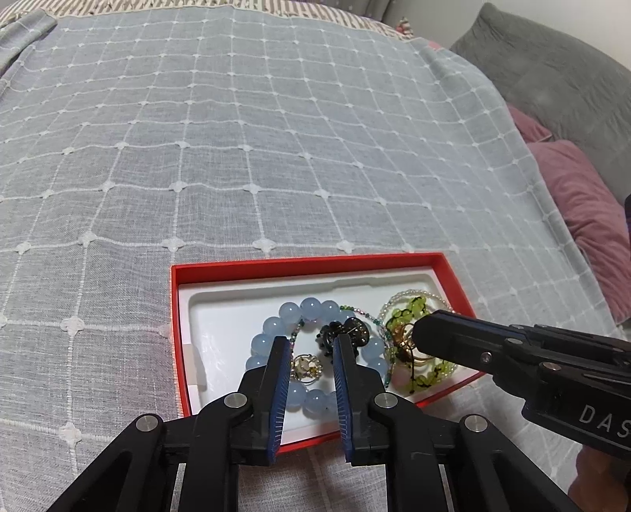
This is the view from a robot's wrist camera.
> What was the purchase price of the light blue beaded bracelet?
The purchase price of the light blue beaded bracelet cannot be determined from the photo.
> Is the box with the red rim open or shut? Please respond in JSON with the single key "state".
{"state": "open"}
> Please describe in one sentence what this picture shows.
The picture shows a black gripper held above a red-rimmed white box of beaded jewellery, which rests on a grey bedspread with a white grid pattern, with grey and pink fabric furnishings to the right.
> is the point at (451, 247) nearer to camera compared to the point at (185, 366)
No.
